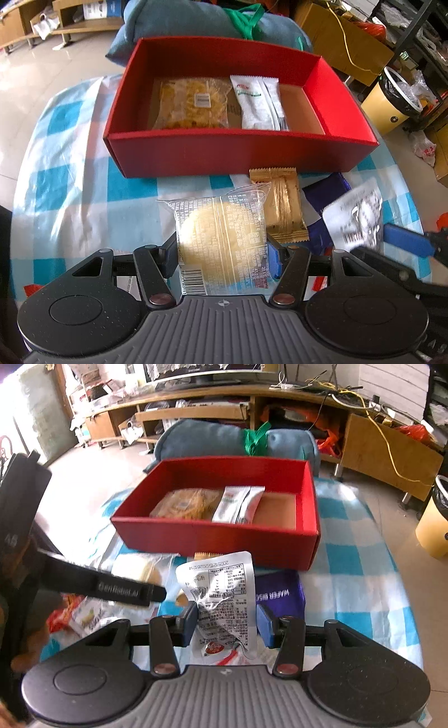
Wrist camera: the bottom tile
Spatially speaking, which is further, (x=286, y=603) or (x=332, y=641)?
(x=286, y=603)

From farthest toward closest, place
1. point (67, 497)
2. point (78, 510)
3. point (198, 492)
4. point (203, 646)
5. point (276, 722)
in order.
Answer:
point (67, 497), point (78, 510), point (198, 492), point (203, 646), point (276, 722)

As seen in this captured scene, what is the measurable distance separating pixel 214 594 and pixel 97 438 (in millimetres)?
1891

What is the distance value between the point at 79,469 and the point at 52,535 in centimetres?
80.6

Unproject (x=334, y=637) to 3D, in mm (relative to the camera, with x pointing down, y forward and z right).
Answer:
(31, 71, 43)

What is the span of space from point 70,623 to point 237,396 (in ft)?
3.228

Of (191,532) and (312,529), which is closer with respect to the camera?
(312,529)

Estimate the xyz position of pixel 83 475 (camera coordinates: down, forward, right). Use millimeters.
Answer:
(-618, 1191, -1062)

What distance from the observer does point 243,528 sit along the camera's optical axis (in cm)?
22.3

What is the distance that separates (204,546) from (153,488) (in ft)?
0.580

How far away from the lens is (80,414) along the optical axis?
1.282m

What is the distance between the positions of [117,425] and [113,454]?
0.238 m

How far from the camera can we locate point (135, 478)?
1004 millimetres

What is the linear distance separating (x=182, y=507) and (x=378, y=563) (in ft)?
1.032

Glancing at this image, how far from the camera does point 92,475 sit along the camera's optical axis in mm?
1159

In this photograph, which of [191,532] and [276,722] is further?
[191,532]

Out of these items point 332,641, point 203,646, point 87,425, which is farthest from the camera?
point 87,425

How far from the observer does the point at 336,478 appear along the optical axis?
82.3 centimetres

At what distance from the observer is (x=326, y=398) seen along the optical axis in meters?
0.541

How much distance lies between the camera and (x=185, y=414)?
809 millimetres

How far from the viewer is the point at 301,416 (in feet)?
2.307

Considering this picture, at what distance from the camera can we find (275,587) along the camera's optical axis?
0.244 metres

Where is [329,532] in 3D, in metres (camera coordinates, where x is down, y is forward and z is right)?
(-0.041, 0.299, 0.164)
